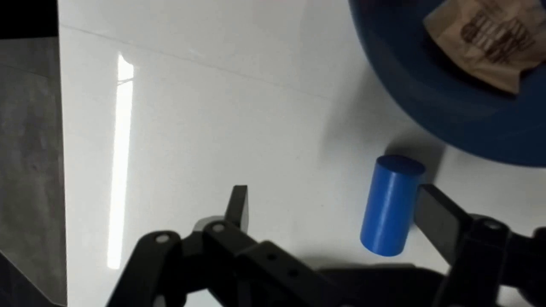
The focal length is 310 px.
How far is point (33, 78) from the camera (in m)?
1.01
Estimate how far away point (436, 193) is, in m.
0.14
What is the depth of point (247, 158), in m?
0.22
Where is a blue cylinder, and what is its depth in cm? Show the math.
Position in the image: (399, 171)
Edge pixels: (378, 254), (403, 156)
Size in pixels = √((403 − 378)² + (254 − 156)²) = 101 px
Real size ≈ 6.5 cm
Distance from the camera = focal length × real size / size in pixels = 310 × 6.5 / 101 = 20.0 cm
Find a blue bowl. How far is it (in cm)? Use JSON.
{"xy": [488, 120], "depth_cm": 15.1}
